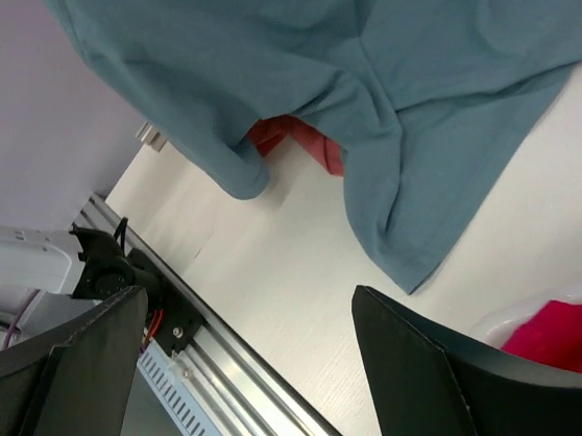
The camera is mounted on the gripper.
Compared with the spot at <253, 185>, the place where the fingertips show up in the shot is lower.
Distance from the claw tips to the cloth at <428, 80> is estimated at 41.9 centimetres.
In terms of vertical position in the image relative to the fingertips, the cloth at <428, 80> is further up.
